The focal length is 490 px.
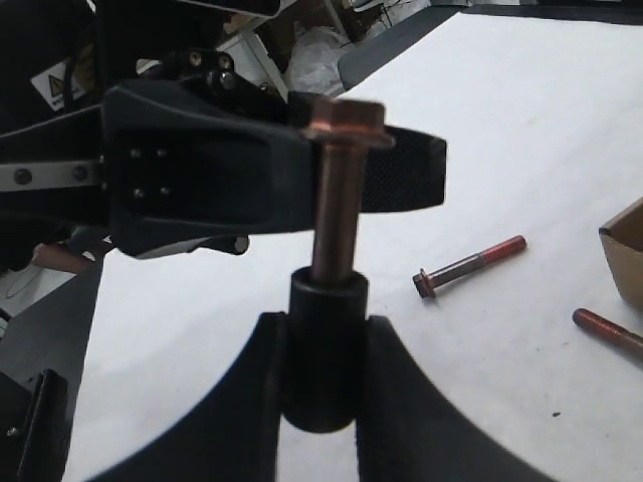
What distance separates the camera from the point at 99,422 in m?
0.405

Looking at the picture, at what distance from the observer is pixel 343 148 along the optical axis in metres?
0.096

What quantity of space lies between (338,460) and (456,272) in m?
0.131

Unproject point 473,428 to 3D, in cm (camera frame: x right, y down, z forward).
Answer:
(2.2, 3.1, 7.2)

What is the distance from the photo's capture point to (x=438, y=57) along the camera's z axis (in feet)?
1.982

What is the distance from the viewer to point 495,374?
251 millimetres

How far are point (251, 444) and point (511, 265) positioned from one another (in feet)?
0.857

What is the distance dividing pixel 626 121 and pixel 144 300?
473 mm

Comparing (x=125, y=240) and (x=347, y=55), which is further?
(x=347, y=55)

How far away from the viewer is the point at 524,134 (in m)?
0.390

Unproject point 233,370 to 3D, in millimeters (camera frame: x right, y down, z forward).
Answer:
(-17, 27, 89)

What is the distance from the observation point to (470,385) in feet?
0.832

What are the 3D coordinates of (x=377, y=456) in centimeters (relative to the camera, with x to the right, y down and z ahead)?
(0.9, 4.1, 8.6)

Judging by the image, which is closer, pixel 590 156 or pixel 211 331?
pixel 590 156

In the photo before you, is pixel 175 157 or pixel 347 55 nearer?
pixel 175 157

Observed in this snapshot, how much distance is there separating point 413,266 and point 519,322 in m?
0.093

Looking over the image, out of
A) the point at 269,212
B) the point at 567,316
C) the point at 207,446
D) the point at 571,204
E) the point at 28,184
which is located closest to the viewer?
the point at 207,446

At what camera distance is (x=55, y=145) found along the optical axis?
146mm

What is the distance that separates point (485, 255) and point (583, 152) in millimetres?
107

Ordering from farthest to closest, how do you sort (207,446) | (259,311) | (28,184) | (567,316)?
(259,311), (567,316), (28,184), (207,446)

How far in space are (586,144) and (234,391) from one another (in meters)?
0.336

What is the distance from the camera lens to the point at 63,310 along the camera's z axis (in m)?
0.636

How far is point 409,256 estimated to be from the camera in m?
0.354
